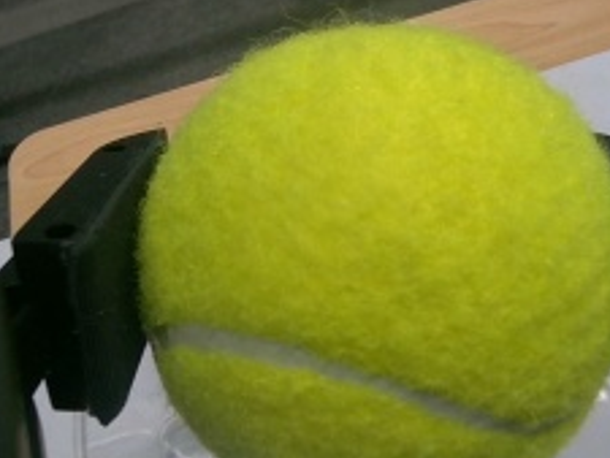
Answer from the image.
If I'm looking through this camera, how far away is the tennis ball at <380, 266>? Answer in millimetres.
65 millimetres.
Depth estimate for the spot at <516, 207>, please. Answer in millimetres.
67 millimetres.
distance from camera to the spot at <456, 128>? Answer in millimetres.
68 millimetres.
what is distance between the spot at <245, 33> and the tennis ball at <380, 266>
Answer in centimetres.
143.6 centimetres.
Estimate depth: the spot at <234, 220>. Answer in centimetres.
7.1 centimetres.
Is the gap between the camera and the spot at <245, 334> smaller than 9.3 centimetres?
Yes.
